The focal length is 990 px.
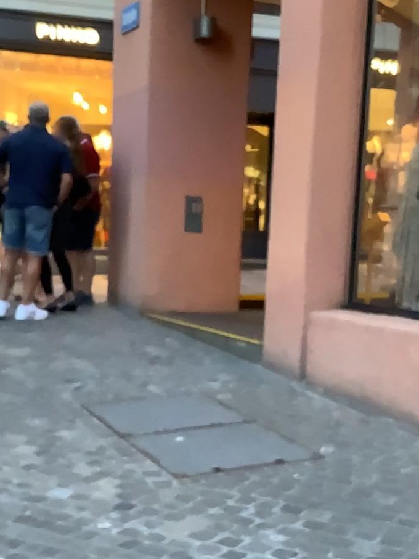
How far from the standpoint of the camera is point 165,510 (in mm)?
3620

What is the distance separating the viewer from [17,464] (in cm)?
420

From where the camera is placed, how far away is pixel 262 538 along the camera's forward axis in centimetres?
333

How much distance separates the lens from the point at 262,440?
4.54 m
